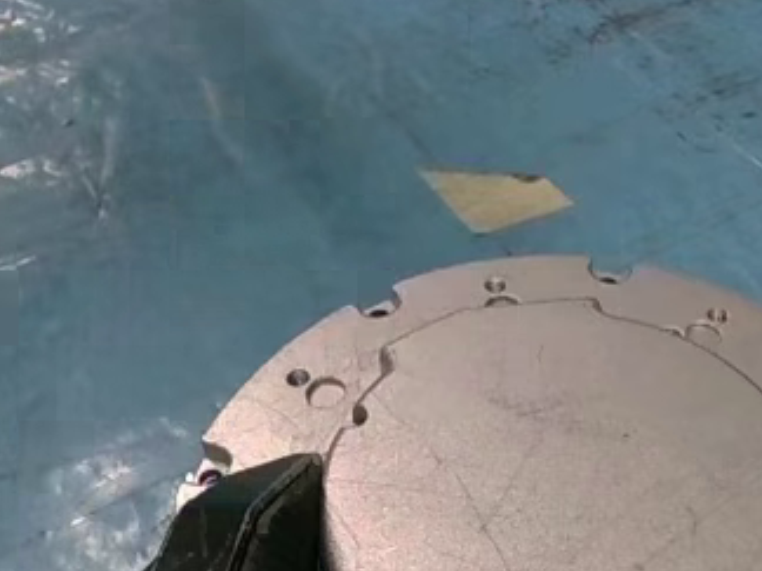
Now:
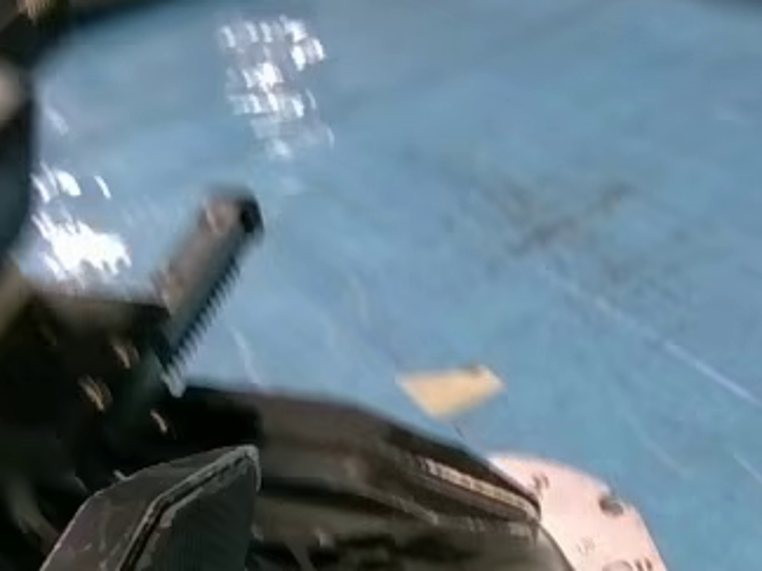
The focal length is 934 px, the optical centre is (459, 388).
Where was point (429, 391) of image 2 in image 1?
[466, 194]
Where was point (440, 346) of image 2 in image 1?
[482, 139]
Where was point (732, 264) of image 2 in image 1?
out of view
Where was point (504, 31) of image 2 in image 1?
out of view
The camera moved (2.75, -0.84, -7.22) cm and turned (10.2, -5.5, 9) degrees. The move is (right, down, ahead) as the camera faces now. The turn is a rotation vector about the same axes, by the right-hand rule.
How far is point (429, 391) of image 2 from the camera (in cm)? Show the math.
In image 1: (466, 194)
Lens distortion: small
Without the rotation = (466, 194) rotated by (-10.2, 5.5, -9) degrees = (538, 356)
Shift in x = 538 − 429 = 109 px
Pixels from centre = 538 − 459 = 79 px
Depth = (focal length × move right − pixels from centre × move ahead) ÷ shift = (934 × 2.75 − 79 × (-7.22)) ÷ 109 = (2568.5 − (-570.38)) ÷ 109 = 3138.88 ÷ 109 = 28.8 cm
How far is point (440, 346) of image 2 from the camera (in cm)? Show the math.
In image 1: (482, 139)
Lens distortion: small
Without the rotation = (482, 139) rotated by (-10.2, 5.5, -9) degrees = (544, 302)
Shift in x = 544 − 440 = 104 px
Pixels from centre = 544 − 459 = 85 px
Depth = (focal length × move right − pixels from centre × move ahead) ÷ shift = (934 × 2.75 − 85 × (-7.22)) ÷ 104 = (2568.5 − (-613.7)) ÷ 104 = 3182.2 ÷ 104 = 30.6 cm
